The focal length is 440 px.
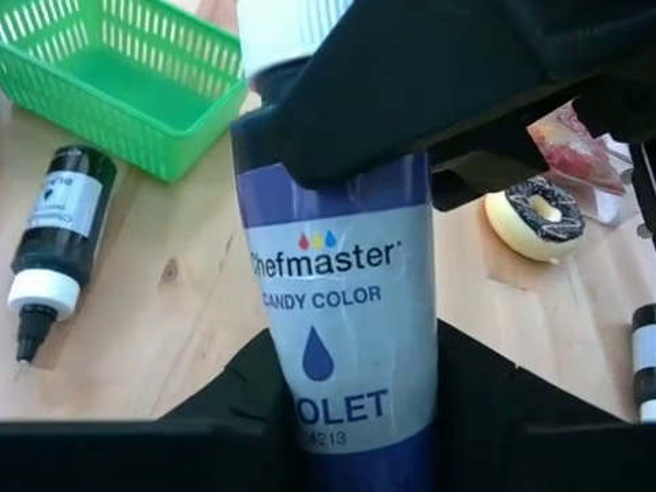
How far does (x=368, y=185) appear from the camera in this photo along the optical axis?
2.44 inches

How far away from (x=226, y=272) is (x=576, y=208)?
28.5 centimetres

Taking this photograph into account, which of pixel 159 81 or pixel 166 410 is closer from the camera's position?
pixel 166 410

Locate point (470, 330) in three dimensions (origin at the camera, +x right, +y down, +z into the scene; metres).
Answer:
(0.094, 0.056, 0.293)

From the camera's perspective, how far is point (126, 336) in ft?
0.72

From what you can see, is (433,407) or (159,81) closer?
(433,407)

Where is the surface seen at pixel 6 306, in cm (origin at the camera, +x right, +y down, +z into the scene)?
(-15.7, 3.0, 21.1)

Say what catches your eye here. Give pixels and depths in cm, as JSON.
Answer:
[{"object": "violet food-colour bottle", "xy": [342, 274], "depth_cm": 6.5}]

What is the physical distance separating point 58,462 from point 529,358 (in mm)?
308

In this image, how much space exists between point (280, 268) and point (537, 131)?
418 mm

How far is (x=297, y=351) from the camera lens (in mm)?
70

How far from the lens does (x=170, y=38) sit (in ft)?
1.01

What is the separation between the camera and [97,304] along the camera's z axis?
0.741ft

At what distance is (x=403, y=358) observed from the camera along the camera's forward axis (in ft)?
0.23

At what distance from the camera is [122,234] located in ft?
0.83

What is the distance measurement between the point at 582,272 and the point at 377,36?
1.236 ft

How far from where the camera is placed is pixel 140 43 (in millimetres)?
319
